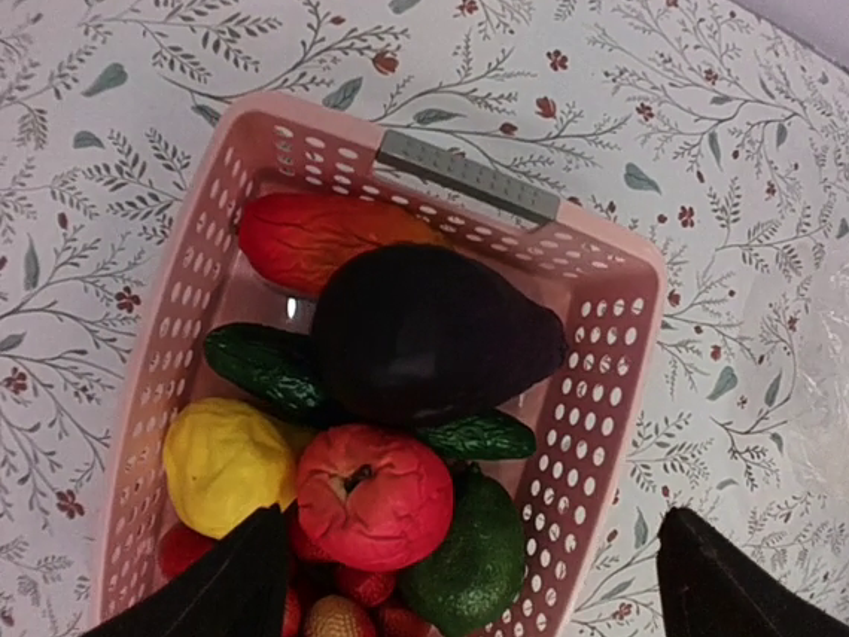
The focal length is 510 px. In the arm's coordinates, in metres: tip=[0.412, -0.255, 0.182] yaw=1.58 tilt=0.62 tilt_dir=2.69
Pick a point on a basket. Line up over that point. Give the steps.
Basket: at (574, 262)
Where the gripper would land: (396, 443)
Offset right in the picture ≈ 0.098 m
Offset up in the picture ≈ 0.079 m
Picture right, in the arm's axes = (cos(yaw), sin(yaw)) = (cos(1.58), sin(1.58)) = (-0.009, 1.000)
Picture up, in the arm's axes = (-sin(yaw), cos(yaw)) = (-1.000, -0.009)
Move = offset right × picture right + offset up × picture up = 0.098 × (-0.009, 1.000) + 0.079 × (-1.000, -0.009) = (-0.080, 0.097) m
Goal = tip + move = (0.412, -0.255) + (-0.080, 0.097) = (0.332, -0.158) m
Distance to move = √((-0.080)² + 0.097²) = 0.126 m
Lined up before the move (within 0.02 m)? 0.126 ≥ 0.02, so no
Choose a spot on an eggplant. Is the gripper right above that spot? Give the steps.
Eggplant: at (425, 340)
Where the gripper would land: (396, 443)
Offset right in the picture ≈ 0.007 m
Offset up in the picture ≈ 0.040 m
Picture right, in the arm's axes = (cos(yaw), sin(yaw)) = (cos(1.58), sin(1.58)) = (-0.009, 1.000)
Picture up, in the arm's axes = (-sin(yaw), cos(yaw)) = (-1.000, -0.009)
Move = offset right × picture right + offset up × picture up = 0.007 × (-0.009, 1.000) + 0.040 × (-1.000, -0.009) = (-0.040, 0.007) m
Goal = tip + move = (0.412, -0.255) + (-0.040, 0.007) = (0.372, -0.248) m
Distance to move = √((-0.040)² + 0.007²) = 0.041 m
Lined up (within 0.02 m)? 0.041 ≥ 0.02, so no
